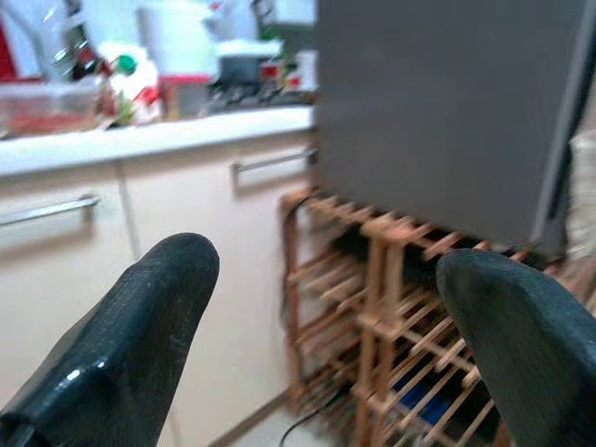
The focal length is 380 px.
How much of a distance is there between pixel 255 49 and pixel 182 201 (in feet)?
1.80

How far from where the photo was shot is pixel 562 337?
6.1cm

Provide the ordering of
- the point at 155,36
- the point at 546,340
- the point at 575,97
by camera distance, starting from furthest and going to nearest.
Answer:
the point at 155,36 → the point at 575,97 → the point at 546,340

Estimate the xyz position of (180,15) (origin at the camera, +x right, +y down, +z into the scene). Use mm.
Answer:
(-272, -477, 854)

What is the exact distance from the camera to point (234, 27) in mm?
984

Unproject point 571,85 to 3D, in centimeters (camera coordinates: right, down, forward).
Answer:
(30.2, -15.7, 41.9)

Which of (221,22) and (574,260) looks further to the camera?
(221,22)

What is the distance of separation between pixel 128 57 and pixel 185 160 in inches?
6.61

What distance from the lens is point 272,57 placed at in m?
1.02

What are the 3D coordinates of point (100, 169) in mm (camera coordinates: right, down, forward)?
(-273, -77, 516)

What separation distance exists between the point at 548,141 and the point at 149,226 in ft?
1.84

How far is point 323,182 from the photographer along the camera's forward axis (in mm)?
708

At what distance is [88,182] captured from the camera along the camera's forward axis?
1.674 feet

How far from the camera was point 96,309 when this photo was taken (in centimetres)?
6.4

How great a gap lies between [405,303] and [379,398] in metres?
0.21

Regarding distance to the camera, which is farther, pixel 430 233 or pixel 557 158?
pixel 430 233

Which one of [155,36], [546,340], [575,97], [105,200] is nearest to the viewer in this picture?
[546,340]

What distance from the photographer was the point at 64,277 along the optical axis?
0.52 metres

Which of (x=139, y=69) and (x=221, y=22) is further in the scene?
(x=221, y=22)

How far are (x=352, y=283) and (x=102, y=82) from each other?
0.57 meters

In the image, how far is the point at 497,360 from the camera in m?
0.08

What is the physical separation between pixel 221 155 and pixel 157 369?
61.0 cm

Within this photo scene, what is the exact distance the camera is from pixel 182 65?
89.6cm
